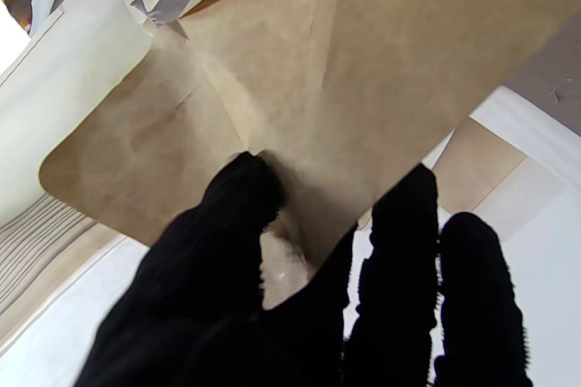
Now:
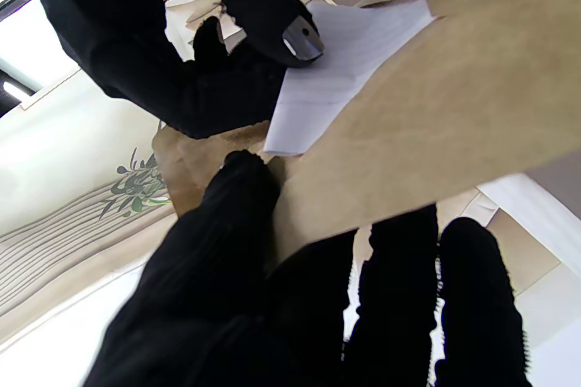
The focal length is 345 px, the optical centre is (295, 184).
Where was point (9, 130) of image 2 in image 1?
out of view
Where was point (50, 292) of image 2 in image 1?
[46, 278]
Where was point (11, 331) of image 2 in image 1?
[18, 322]
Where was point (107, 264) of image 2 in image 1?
[94, 242]
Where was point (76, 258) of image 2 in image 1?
[64, 243]
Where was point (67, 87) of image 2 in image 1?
[21, 72]
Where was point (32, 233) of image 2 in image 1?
[17, 228]
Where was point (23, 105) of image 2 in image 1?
out of view
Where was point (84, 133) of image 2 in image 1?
[46, 120]
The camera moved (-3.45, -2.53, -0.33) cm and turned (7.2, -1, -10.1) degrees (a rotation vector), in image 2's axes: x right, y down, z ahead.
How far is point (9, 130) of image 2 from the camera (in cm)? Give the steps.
Match in image 1: out of view, so can't triangulate
Estimated depth ≈ 105.4 cm
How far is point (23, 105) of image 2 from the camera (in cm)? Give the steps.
Match in image 1: out of view, so can't triangulate
Estimated depth ≈ 109.5 cm
